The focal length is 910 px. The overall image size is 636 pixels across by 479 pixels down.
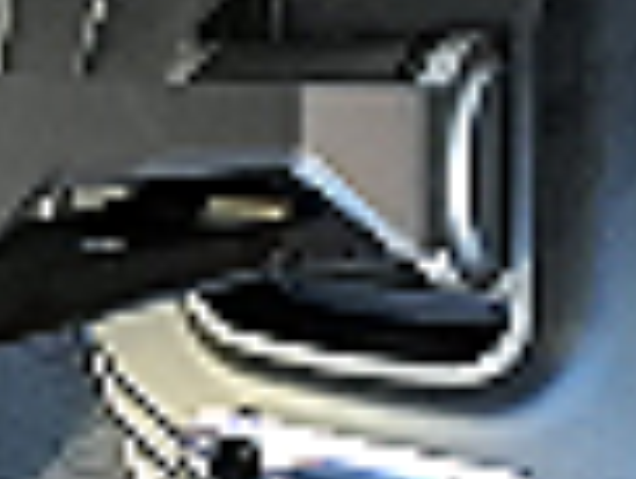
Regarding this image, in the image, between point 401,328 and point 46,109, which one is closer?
point 46,109

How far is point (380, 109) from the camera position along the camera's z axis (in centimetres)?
36.1

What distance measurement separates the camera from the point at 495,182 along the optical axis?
1.393ft

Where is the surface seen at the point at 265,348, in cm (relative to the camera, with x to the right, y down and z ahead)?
(-3.0, 6.2, 52.5)

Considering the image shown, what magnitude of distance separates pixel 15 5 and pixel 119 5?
0.351 ft

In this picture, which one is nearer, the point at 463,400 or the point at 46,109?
the point at 46,109

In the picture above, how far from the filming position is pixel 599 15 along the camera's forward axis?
45.0 cm

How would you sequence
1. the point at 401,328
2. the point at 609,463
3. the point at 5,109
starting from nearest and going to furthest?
the point at 5,109 < the point at 609,463 < the point at 401,328

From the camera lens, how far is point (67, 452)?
1122 millimetres

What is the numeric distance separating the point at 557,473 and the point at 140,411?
0.271 meters

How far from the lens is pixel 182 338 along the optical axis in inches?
22.17

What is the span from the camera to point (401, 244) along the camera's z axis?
0.381 metres

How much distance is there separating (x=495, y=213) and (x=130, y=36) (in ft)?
1.017

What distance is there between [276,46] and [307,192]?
0.133 m

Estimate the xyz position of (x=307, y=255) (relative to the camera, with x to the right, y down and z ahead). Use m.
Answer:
(-0.004, 0.006, 0.356)

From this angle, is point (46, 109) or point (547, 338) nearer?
point (46, 109)

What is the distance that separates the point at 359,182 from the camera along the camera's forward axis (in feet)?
1.171

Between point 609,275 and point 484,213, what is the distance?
0.076 meters

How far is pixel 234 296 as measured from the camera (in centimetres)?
56.7

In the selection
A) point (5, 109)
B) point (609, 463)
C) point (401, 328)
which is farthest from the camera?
point (401, 328)

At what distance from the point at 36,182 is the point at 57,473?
3.218ft

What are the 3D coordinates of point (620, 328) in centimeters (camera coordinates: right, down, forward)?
(14.6, 4.3, 44.1)

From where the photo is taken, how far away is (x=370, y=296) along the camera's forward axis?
54.8 cm
